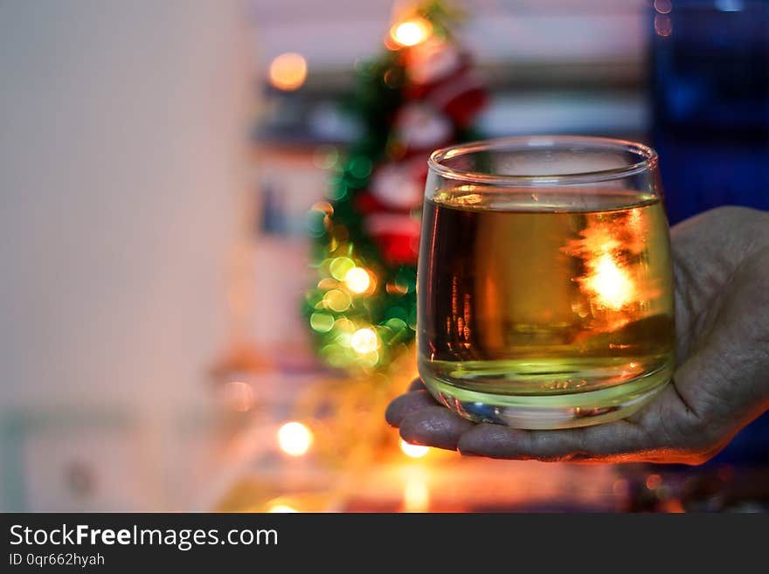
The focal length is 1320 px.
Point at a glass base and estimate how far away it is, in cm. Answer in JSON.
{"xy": [550, 404], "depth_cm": 41.8}
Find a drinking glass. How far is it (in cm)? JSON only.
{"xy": [545, 280], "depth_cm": 40.5}
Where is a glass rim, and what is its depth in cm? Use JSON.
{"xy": [543, 144], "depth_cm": 45.8}
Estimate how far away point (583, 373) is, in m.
0.41
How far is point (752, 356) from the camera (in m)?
0.44
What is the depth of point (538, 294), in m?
0.41
